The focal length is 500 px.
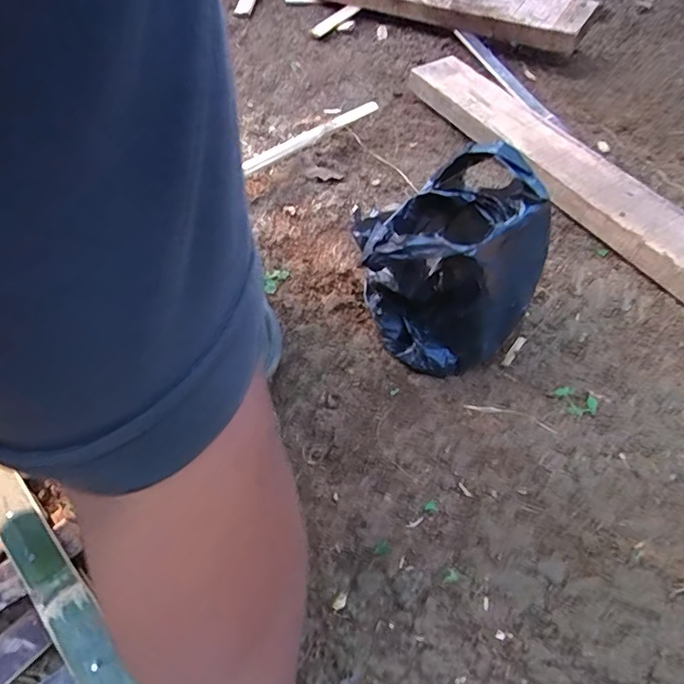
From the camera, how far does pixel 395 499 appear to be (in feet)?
1.381

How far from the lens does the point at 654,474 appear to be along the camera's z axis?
431mm

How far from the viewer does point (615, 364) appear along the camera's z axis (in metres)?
0.500

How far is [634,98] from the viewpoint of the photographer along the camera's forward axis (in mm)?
790

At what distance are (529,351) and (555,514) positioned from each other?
0.547ft

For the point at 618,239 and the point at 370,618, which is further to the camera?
the point at 618,239

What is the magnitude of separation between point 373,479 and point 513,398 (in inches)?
6.26

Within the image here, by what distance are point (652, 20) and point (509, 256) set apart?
849 millimetres

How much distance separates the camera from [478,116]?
70.1 cm

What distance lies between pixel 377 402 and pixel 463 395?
0.276 feet

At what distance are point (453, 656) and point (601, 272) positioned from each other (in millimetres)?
433

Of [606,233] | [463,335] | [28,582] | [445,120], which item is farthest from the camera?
[445,120]

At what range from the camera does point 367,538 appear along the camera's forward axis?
0.400 m

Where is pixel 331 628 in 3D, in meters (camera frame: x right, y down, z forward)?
(-0.007, 0.207, 0.361)

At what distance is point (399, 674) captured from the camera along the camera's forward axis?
343mm

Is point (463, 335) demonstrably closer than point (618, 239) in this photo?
Yes

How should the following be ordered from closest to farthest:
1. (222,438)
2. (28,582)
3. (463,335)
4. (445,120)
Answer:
(222,438) → (28,582) → (463,335) → (445,120)

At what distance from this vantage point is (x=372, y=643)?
0.353 metres

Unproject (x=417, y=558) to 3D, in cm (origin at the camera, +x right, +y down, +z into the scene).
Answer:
(5.9, 16.8, 38.8)

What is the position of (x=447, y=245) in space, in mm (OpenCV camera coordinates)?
(81, -74, 385)

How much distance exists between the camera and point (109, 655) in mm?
328

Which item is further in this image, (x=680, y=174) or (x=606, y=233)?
(x=680, y=174)

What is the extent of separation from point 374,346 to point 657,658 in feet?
1.085
